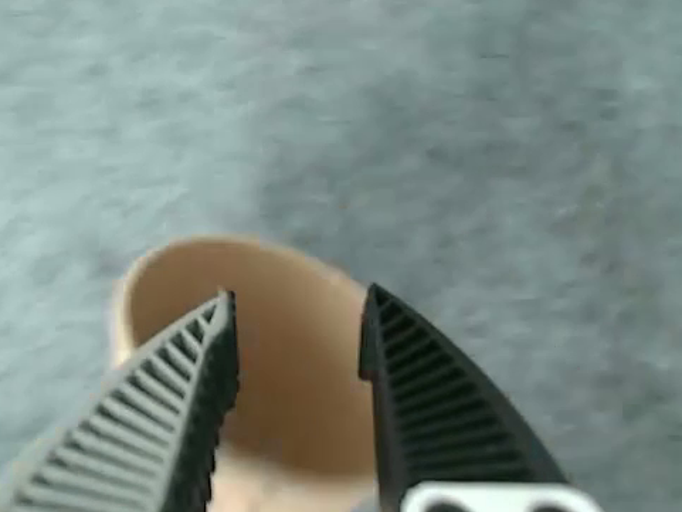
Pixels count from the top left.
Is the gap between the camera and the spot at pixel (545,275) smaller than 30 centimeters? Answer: Yes.
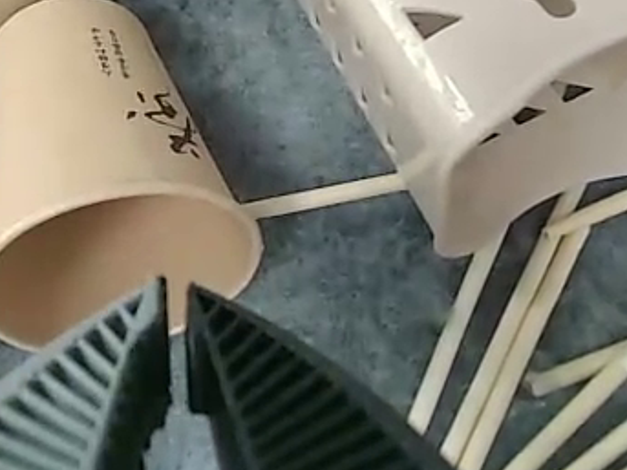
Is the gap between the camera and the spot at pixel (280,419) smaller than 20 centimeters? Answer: Yes.
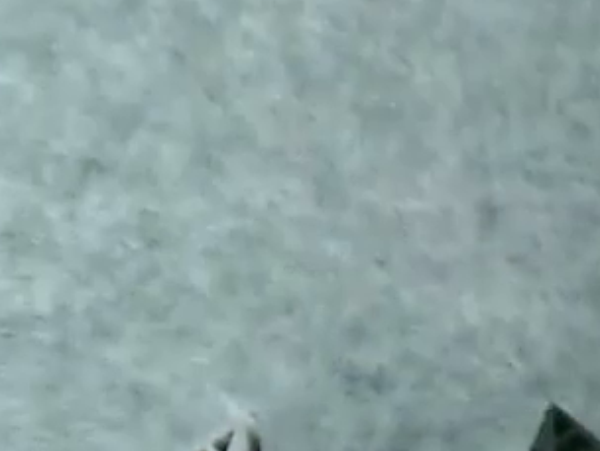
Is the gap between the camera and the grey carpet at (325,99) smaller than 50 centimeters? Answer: Yes.
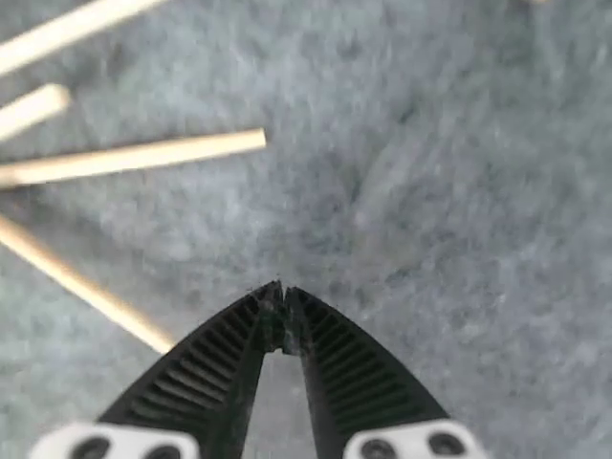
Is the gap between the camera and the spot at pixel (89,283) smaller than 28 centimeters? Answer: Yes.
